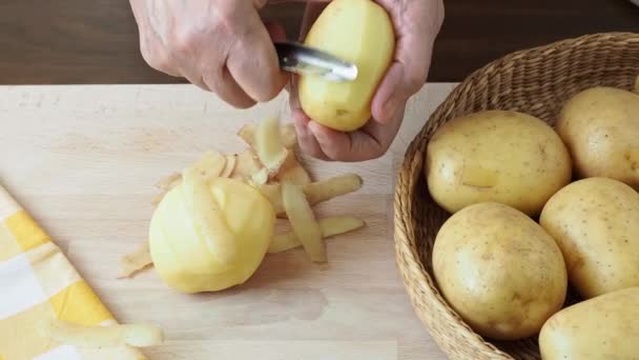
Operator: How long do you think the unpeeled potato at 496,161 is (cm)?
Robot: roughly 10.2 centimetres
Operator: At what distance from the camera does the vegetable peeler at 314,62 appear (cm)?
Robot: roughly 73.1 centimetres
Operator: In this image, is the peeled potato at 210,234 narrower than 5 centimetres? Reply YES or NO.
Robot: NO
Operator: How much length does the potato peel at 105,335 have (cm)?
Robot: roughly 8.0 centimetres
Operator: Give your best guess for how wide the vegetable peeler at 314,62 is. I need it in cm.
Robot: roughly 1.7 centimetres
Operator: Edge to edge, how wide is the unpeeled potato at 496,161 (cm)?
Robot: roughly 6.4 centimetres
